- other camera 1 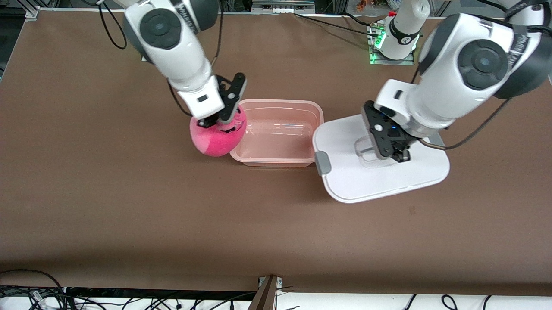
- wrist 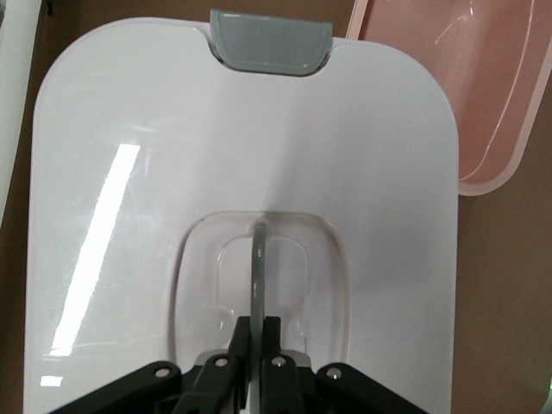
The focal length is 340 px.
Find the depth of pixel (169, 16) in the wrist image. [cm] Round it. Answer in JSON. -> {"estimate_cm": 46}
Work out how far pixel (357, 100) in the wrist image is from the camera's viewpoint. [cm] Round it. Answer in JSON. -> {"estimate_cm": 18}
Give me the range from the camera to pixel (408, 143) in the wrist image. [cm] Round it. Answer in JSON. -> {"estimate_cm": 18}
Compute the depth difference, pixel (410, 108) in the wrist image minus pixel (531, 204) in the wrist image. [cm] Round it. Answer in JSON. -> {"estimate_cm": -31}
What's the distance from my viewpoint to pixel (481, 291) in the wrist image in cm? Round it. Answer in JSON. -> {"estimate_cm": 50}
